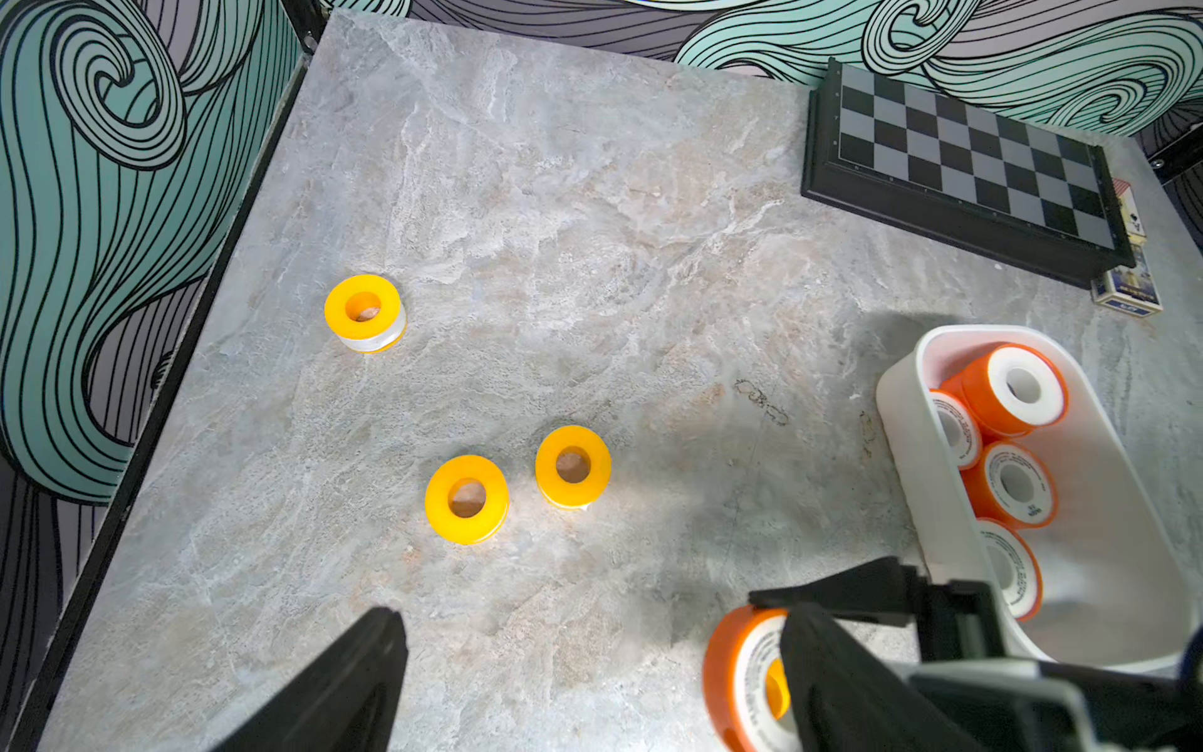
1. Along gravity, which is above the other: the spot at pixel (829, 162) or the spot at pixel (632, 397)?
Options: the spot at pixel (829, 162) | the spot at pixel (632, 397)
the spot at pixel (829, 162)
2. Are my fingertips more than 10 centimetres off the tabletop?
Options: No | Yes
Yes
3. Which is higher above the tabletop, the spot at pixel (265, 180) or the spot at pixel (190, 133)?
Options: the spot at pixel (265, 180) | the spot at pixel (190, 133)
the spot at pixel (190, 133)
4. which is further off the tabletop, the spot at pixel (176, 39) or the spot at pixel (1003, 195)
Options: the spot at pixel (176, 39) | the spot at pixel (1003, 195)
the spot at pixel (176, 39)
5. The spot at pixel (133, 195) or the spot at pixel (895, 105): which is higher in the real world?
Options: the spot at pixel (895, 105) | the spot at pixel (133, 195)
the spot at pixel (133, 195)
